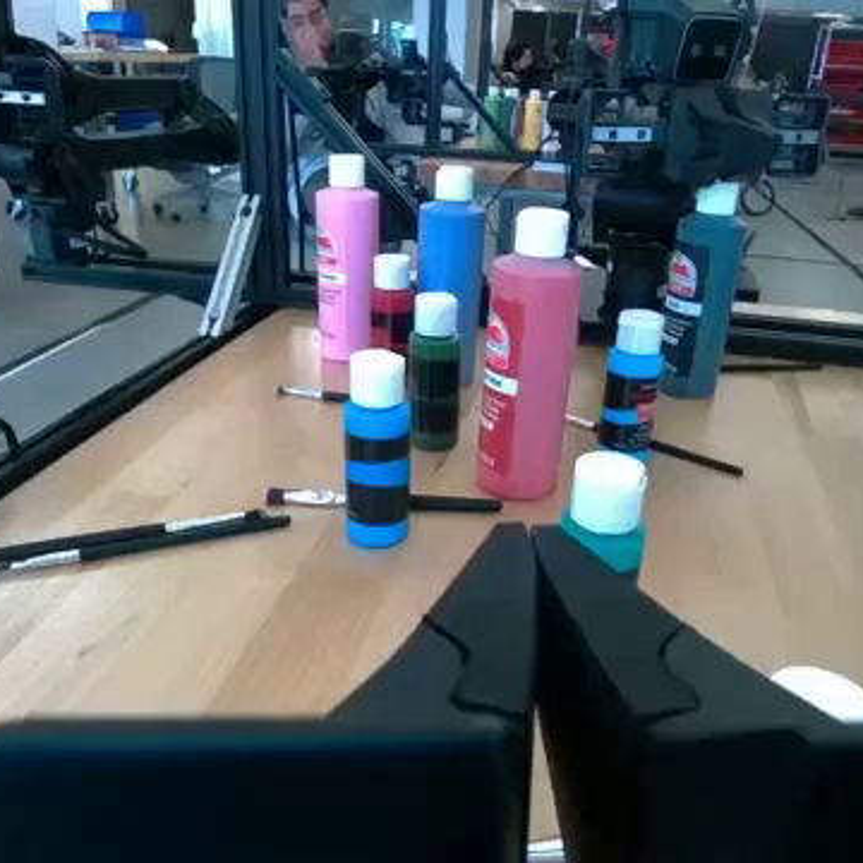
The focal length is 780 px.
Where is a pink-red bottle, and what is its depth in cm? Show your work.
Pixel: (538, 279)
Opposite edges: (517, 497), (542, 210)
Size in the image = √((542 − 517)² + (497 − 210)²) = 288 px
True size ≈ 16.1 cm
Depth = focal length × true size ÷ size in the image = 780 × 16.1 ÷ 288 = 43.6 cm
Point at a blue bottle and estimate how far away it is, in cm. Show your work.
Pixel: (377, 411)
Opposite edges: (377, 348), (377, 547)
Size in the image = 547 − 348 = 199 px
True size ≈ 10.4 cm
Depth = focal length × true size ÷ size in the image = 780 × 10.4 ÷ 199 = 40.8 cm
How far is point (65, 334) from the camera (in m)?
3.06
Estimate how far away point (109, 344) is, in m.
3.01
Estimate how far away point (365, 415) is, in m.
0.38
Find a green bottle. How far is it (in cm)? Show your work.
Pixel: (435, 312)
Opposite edges: (433, 293), (433, 449)
Size in the image = 449 − 293 = 156 px
True size ≈ 10.1 cm
Depth = focal length × true size ÷ size in the image = 780 × 10.1 ÷ 156 = 50.5 cm
